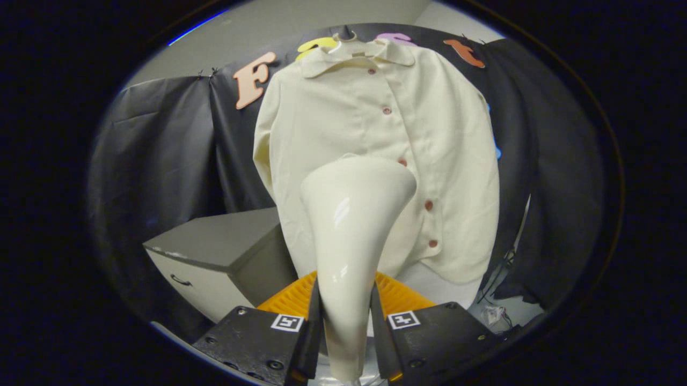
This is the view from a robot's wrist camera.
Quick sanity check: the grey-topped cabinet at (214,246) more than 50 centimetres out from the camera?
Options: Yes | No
No

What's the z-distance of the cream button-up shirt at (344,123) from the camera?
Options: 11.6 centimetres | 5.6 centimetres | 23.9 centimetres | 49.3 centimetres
23.9 centimetres

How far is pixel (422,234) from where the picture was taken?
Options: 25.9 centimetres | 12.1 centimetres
25.9 centimetres

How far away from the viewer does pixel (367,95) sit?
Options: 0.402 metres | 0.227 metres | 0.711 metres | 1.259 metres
0.227 metres

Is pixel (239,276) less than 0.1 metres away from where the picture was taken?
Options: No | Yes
No

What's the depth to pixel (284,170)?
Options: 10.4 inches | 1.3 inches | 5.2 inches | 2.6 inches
10.4 inches

